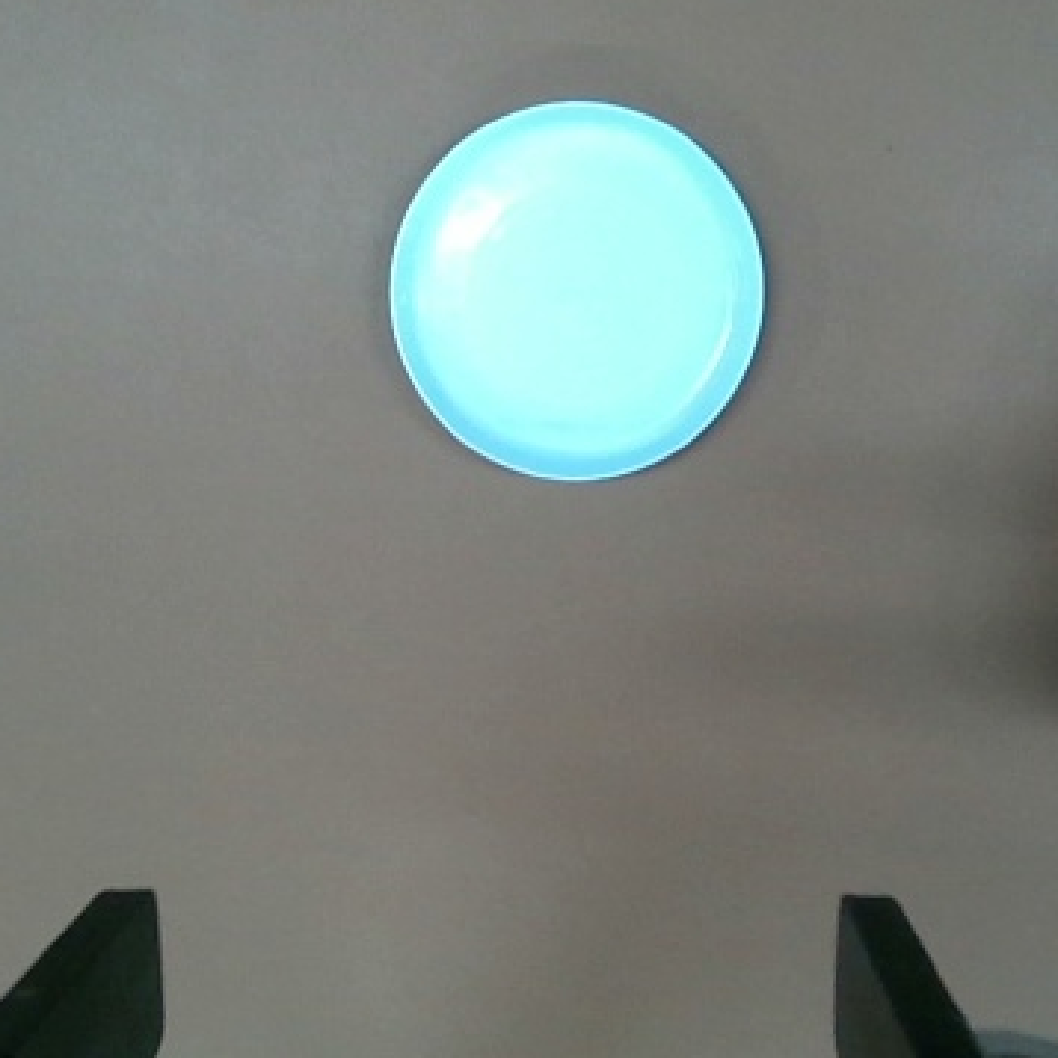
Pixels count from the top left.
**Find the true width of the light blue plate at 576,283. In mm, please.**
about 185 mm

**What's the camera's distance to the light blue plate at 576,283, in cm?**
about 57.8 cm

